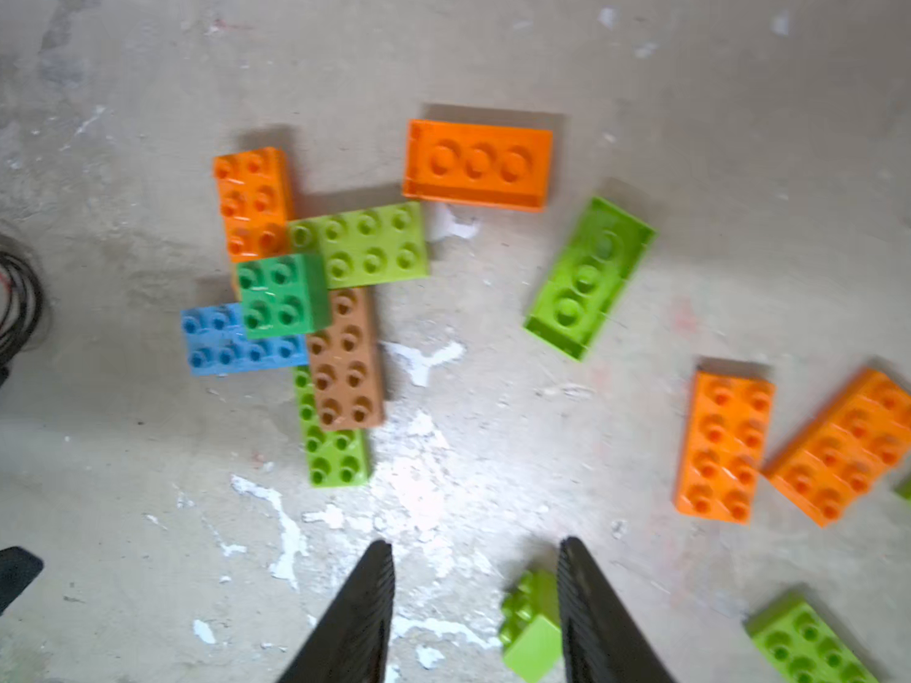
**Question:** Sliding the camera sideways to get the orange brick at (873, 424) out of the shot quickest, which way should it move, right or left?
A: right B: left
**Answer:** B

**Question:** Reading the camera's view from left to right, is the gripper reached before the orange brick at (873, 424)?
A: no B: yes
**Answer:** B

